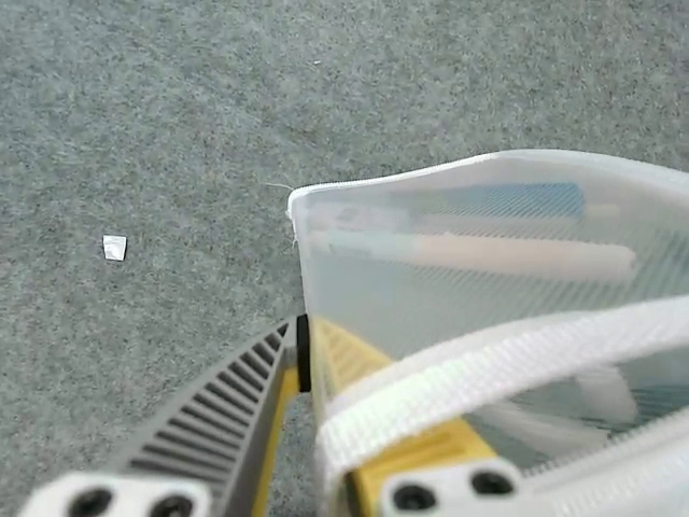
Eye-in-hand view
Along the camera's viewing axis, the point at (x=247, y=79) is 0.321 meters out.
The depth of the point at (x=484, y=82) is 0.341 meters.
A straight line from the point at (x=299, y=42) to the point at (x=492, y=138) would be 0.145 meters long.
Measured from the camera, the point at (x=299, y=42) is 0.330 meters away.
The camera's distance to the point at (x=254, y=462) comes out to 0.066 meters.
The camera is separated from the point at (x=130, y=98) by 0.310 meters.
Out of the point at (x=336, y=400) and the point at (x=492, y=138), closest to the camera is the point at (x=336, y=400).
